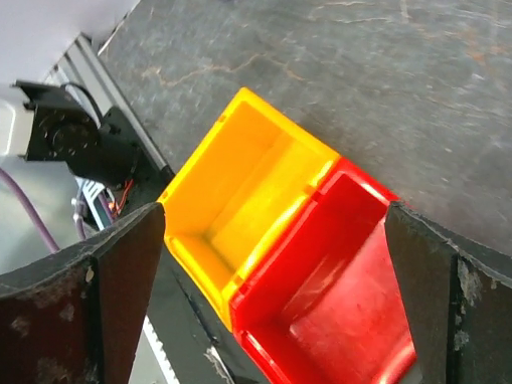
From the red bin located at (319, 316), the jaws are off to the left as seen in the photo.
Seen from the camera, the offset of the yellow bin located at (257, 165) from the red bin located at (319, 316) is 5.8 cm left, 13.0 cm up and 7.2 cm forward.
